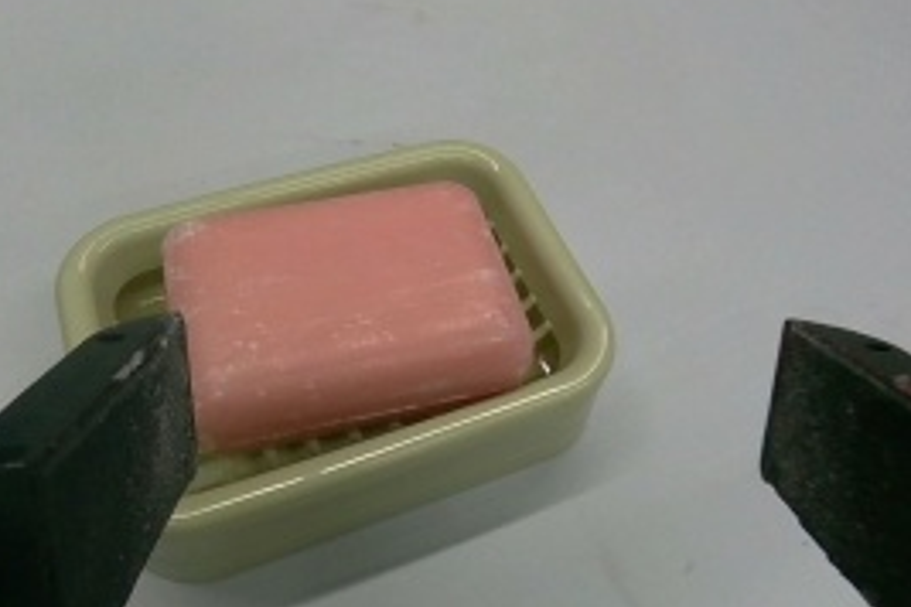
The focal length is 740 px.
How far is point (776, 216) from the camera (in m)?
0.243
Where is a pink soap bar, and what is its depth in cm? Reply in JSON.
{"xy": [342, 294], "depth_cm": 16.0}
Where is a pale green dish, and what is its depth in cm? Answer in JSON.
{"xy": [366, 475], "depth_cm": 15.8}
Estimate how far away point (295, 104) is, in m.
0.256
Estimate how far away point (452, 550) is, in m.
0.178
